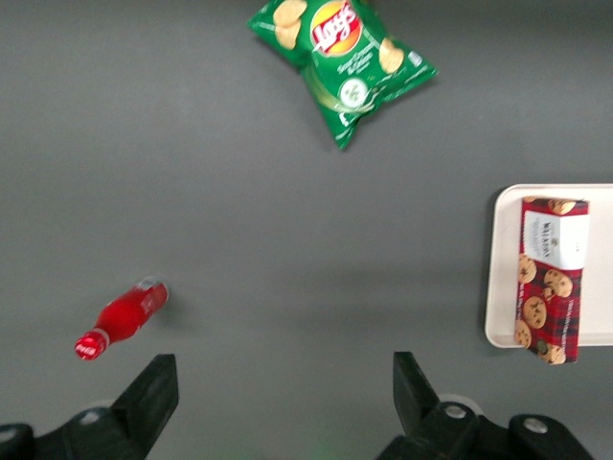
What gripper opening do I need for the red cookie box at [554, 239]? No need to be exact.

Roughly 9 cm.

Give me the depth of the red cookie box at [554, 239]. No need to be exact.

Roughly 51 cm.

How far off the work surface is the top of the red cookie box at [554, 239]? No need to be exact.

Roughly 10 cm.

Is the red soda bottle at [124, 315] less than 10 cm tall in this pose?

No.

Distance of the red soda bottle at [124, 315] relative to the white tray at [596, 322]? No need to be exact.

Roughly 73 cm.

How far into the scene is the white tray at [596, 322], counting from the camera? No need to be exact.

Roughly 62 cm.

